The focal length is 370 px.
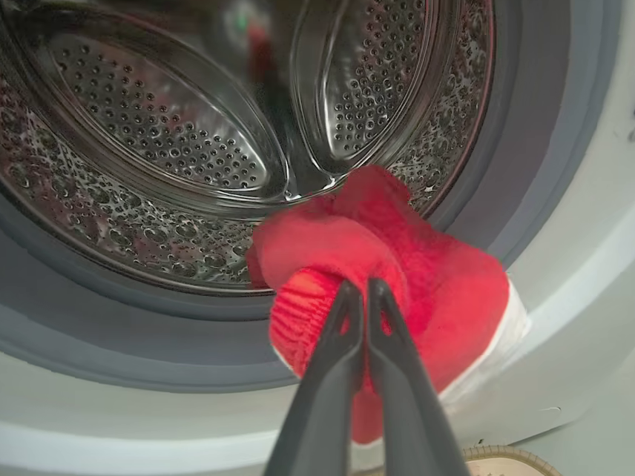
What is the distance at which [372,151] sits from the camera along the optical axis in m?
0.498

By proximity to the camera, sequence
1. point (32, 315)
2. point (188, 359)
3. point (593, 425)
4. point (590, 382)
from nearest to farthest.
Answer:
point (32, 315), point (188, 359), point (590, 382), point (593, 425)

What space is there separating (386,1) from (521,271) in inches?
13.12

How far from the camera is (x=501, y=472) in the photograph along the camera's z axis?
0.324 metres

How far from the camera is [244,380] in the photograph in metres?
0.237

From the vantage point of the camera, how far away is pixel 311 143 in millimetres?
486

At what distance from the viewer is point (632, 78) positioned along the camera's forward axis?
14.1 cm

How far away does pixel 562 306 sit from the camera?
23.6cm

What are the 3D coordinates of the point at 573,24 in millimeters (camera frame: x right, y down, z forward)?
(95, -79, 120)

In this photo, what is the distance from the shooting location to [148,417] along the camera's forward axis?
24.3cm

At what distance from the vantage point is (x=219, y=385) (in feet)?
0.762

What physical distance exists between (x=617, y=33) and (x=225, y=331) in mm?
264

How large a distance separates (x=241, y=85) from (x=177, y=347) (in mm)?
306

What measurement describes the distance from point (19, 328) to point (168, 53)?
31.2 centimetres

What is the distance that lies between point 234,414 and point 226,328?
0.060 metres

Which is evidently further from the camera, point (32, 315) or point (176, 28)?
point (176, 28)

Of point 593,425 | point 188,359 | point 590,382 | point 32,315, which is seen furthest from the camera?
point 593,425

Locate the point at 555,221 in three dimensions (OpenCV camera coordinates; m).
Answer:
(0.138, -0.009, 0.196)

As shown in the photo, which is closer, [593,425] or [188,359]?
[188,359]

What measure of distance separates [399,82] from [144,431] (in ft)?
1.437

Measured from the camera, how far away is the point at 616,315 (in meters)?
0.252

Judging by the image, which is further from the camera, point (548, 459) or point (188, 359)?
point (548, 459)

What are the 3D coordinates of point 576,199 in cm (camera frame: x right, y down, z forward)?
(14.5, -2.1, 18.7)
